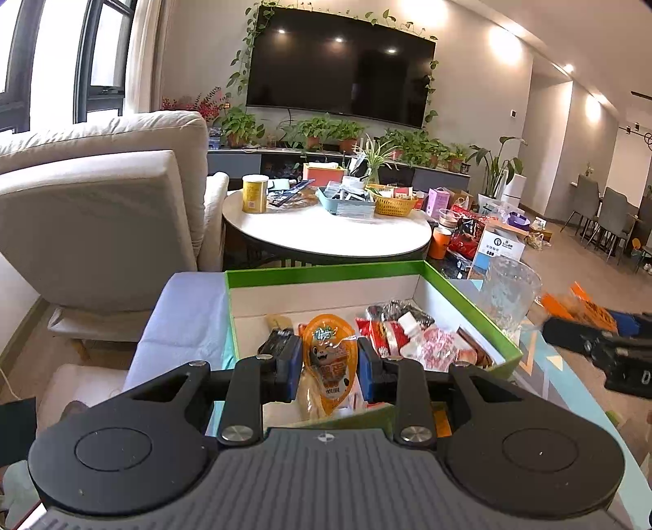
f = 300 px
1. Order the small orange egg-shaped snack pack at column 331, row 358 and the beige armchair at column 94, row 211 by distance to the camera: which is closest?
small orange egg-shaped snack pack
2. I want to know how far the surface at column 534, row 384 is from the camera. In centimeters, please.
31
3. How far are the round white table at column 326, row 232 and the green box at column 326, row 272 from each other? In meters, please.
0.53
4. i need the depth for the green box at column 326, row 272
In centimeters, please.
38
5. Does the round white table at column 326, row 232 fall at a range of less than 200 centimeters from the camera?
Yep
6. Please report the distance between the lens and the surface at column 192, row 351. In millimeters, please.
314
